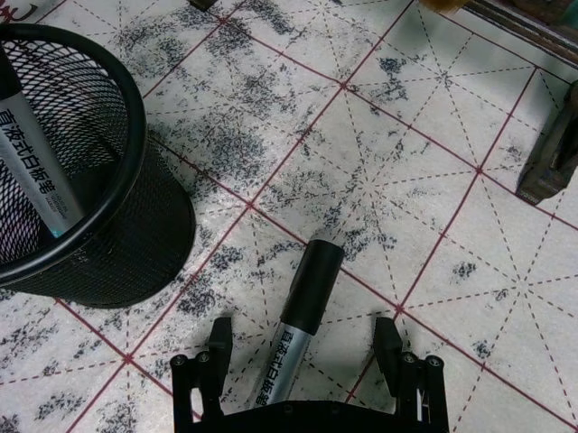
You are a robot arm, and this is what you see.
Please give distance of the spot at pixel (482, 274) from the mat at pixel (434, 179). I get 0.060 meters.
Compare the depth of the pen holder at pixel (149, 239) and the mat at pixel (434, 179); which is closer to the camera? The pen holder is closer to the camera.
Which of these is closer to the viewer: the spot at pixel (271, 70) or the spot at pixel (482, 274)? The spot at pixel (482, 274).
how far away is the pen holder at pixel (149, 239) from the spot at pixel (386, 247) Roughly 0.124 meters.
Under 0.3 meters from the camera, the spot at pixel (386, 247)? Yes.
